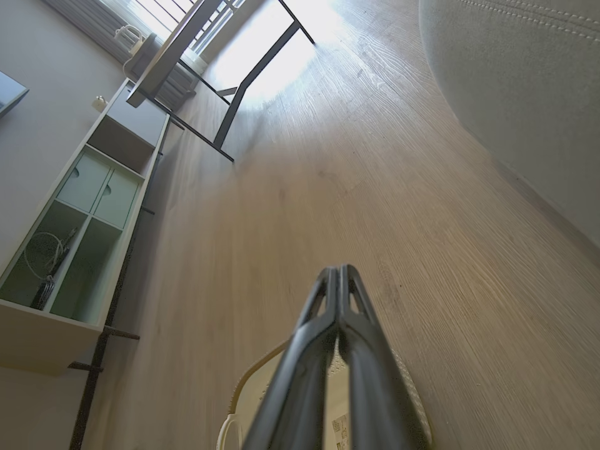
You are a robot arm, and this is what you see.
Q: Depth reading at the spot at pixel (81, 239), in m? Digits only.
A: 1.39
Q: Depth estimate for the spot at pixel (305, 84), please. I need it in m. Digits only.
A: 1.28
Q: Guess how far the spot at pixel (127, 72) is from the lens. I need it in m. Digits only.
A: 2.56
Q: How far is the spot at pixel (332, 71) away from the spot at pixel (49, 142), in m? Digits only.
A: 1.78
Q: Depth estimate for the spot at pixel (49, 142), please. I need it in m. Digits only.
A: 1.94
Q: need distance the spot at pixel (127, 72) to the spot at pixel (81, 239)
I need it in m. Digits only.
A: 1.78
